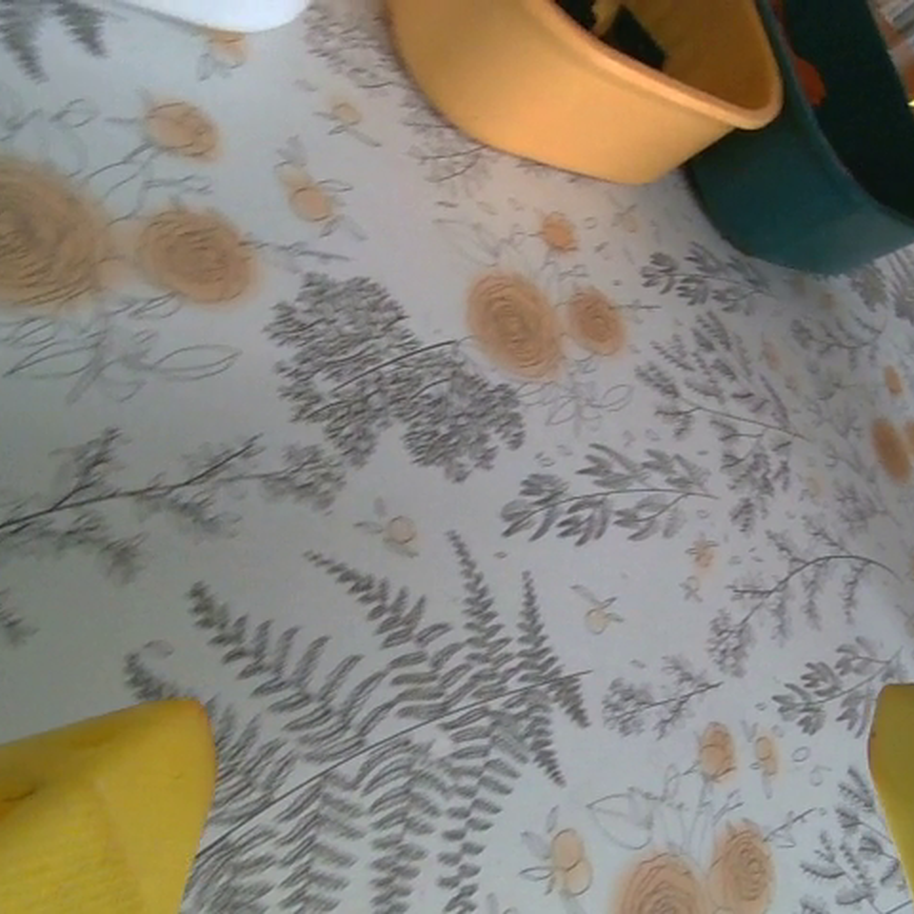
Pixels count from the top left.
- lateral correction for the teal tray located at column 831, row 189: Right.
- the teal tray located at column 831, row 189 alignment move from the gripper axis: 0.129 m right; 0.037 m up.
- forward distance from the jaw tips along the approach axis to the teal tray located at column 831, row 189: 0.268 m.
